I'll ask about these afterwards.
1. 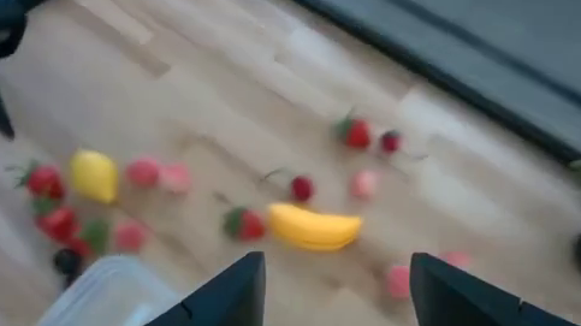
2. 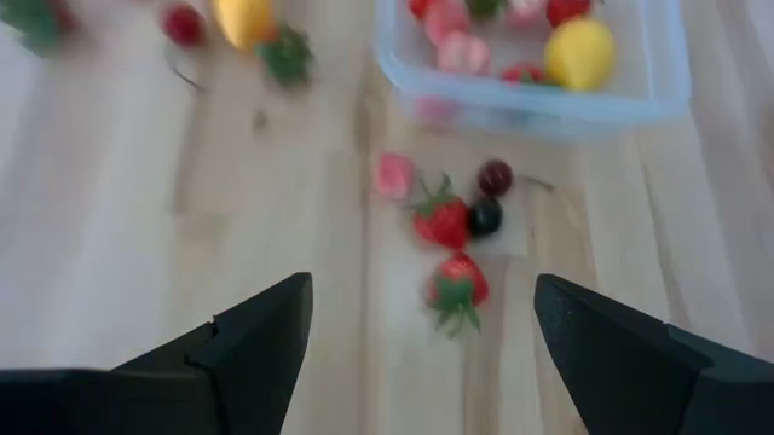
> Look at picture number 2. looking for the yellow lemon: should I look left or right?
Right
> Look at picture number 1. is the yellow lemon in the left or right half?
Left
